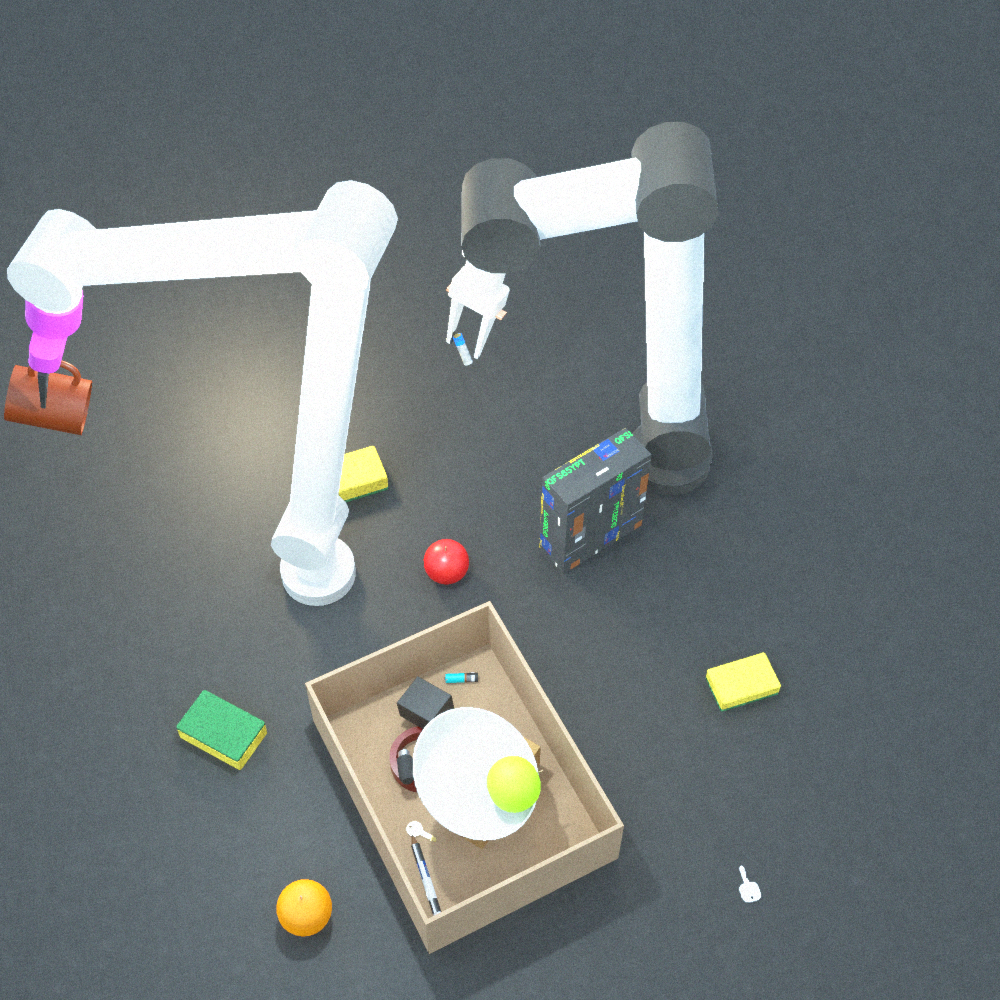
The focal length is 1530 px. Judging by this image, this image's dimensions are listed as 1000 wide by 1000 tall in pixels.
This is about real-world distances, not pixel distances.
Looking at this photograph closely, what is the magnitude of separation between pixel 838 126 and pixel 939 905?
62.77 inches

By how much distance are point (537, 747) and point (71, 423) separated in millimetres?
831

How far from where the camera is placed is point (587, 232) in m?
2.876

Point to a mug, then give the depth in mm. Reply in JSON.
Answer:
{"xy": [58, 402], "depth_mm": 2229}

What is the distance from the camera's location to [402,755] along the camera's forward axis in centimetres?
221.9

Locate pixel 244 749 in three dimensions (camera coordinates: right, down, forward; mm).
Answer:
(-374, 366, 2235)

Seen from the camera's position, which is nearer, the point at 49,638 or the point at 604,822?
the point at 604,822

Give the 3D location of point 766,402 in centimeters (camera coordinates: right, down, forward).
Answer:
(46.2, -16.9, 264.7)

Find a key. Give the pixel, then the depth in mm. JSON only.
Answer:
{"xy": [748, 889], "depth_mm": 2149}

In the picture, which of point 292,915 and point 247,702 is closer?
point 292,915

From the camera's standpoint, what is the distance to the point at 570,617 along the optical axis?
2.403 metres

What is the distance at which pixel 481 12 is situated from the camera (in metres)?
3.240

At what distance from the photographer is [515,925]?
6.966 ft

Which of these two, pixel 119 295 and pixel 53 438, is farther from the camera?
pixel 119 295

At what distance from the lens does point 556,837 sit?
2.193 metres

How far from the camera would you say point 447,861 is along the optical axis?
85.54 inches

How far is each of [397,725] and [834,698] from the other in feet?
2.182

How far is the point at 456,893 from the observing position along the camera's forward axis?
2.146 metres

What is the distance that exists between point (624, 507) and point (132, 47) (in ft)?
5.096
